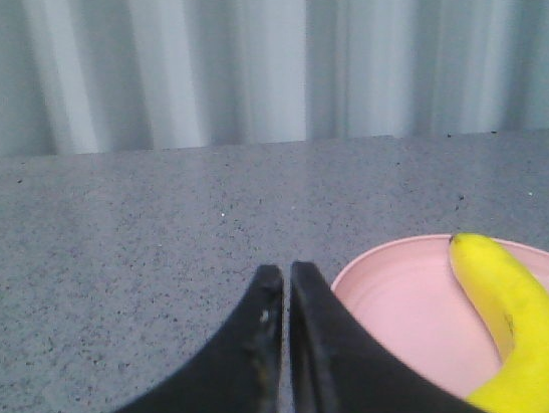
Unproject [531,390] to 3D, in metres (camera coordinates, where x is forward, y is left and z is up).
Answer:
(0.245, -0.125, -0.089)

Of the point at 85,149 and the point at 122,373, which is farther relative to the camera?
the point at 85,149

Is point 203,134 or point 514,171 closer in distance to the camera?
point 514,171

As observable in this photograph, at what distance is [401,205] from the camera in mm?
518

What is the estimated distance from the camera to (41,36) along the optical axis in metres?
0.63

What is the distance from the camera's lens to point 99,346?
0.35 meters

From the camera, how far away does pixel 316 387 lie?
0.223 feet

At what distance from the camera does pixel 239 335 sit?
3.18 inches

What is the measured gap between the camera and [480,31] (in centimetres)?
64.4

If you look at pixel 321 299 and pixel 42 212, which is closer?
pixel 321 299

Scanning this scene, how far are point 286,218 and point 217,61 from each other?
0.894ft

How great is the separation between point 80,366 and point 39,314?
76 millimetres

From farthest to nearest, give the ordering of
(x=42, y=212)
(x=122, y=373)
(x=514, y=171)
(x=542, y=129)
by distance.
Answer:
(x=542, y=129) → (x=514, y=171) → (x=42, y=212) → (x=122, y=373)

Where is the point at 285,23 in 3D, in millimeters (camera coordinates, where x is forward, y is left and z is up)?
(636, -14, 238)

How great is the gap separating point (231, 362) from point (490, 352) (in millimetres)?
302

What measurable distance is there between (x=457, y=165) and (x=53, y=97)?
0.53m

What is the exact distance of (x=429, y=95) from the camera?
0.68 m

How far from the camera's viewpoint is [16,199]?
0.57 metres

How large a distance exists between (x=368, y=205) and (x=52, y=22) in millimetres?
457

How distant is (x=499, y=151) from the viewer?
2.092 ft

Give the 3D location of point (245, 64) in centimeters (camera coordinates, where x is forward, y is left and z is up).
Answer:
(66.0, 3.9, 19.1)

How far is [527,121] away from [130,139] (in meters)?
0.57

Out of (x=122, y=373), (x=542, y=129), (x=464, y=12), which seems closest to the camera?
(x=122, y=373)
